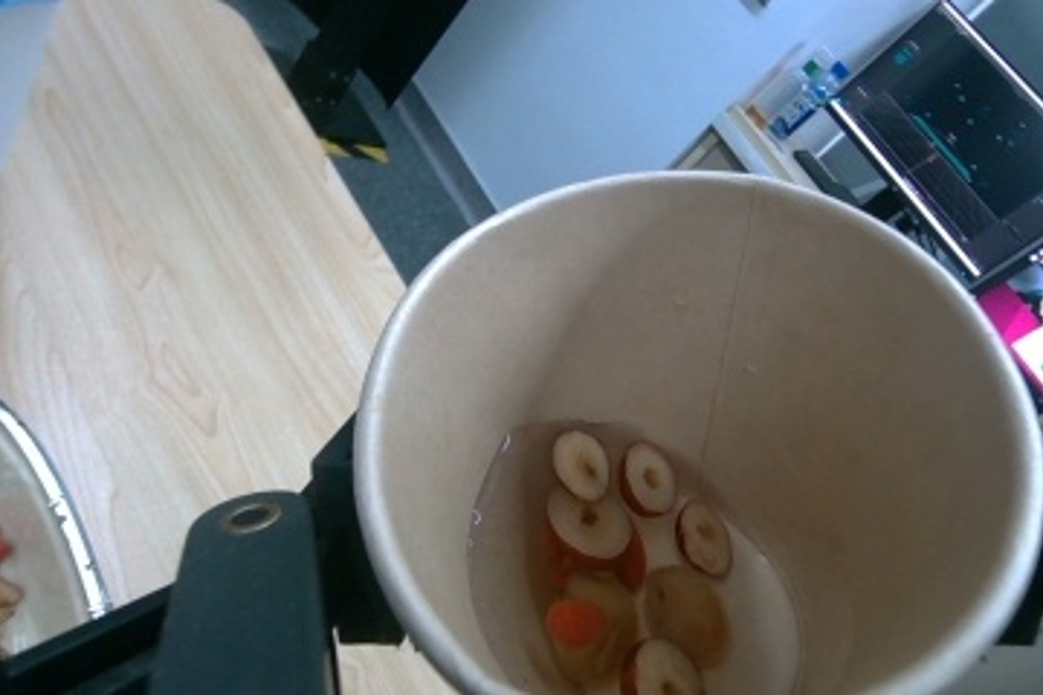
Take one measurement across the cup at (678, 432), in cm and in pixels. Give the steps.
Real size ~ 7.5 cm
Edges: (357, 432), (1038, 432)
Size in pixels = 1038 - 357 = 681 px
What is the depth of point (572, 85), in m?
1.561
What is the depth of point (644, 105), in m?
1.476
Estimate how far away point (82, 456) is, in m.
0.289
